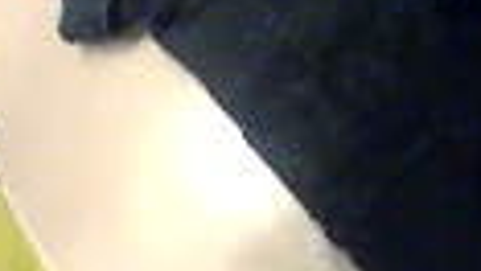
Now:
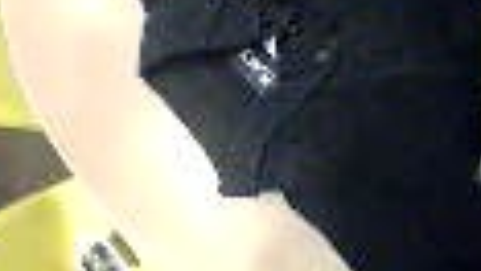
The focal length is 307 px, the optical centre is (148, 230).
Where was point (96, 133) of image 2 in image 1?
[8, 100]
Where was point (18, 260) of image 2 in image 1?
out of view
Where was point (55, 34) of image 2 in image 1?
out of view
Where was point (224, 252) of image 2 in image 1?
out of view
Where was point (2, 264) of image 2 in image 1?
out of view
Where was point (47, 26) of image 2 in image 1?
out of view
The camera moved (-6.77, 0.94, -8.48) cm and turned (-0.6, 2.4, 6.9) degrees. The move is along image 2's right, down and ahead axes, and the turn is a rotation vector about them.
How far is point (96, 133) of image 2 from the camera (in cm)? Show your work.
Same point in image 1: (8, 100)
Lens distortion: too large to triangulate
Depth by eye ≈ 27.2 cm
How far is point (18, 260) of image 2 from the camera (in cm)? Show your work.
Same point in image 1: out of view, so can't triangulate
Depth by eye ≈ 73.2 cm
